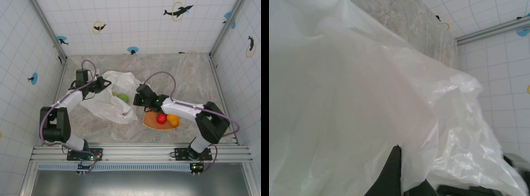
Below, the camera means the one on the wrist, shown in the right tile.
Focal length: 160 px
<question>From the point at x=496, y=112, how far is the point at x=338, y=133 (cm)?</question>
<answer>72.0 cm</answer>
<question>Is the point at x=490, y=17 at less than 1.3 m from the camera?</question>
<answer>Yes</answer>
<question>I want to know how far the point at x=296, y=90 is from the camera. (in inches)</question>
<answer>7.4 in</answer>
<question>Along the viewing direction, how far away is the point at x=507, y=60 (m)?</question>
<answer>0.709 m</answer>
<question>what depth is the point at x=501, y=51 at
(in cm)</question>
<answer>72.2 cm</answer>
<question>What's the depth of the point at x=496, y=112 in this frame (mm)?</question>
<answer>718 mm</answer>
